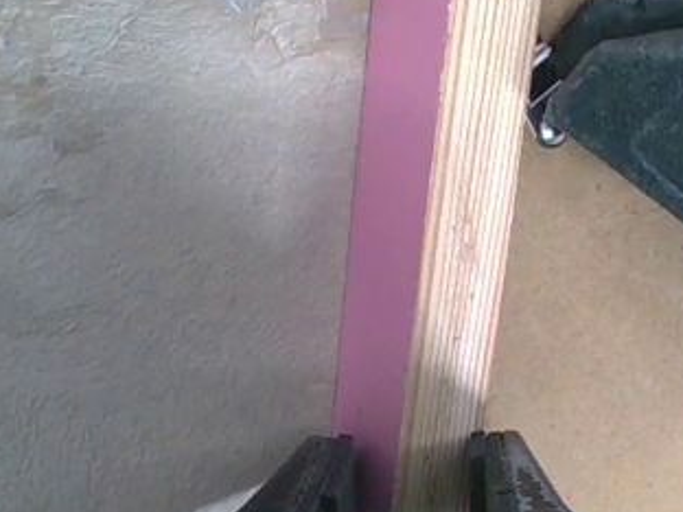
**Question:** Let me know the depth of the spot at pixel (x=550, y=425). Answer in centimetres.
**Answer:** approximately 17.3 centimetres

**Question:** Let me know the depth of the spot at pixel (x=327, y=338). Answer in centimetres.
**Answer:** approximately 15.0 centimetres

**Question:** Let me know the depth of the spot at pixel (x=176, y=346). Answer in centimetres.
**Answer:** approximately 13.8 centimetres

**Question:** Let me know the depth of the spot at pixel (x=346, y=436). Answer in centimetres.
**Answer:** approximately 15.3 centimetres

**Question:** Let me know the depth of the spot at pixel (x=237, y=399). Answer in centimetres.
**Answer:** approximately 14.5 centimetres

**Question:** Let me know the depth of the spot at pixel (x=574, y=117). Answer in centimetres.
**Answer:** approximately 12.2 centimetres

